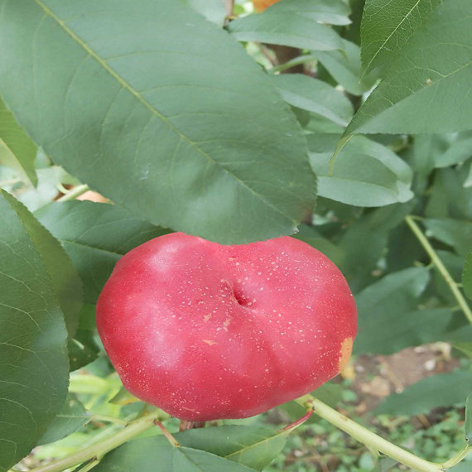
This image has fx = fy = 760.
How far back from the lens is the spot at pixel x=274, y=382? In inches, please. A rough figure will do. 8 in.
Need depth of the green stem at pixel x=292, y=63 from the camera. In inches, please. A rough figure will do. 13 in.
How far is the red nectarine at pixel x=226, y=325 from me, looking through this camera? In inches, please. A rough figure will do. 8 in.
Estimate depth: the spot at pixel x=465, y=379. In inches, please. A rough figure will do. 15 in.
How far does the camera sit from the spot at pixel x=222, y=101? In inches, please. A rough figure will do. 7 in.
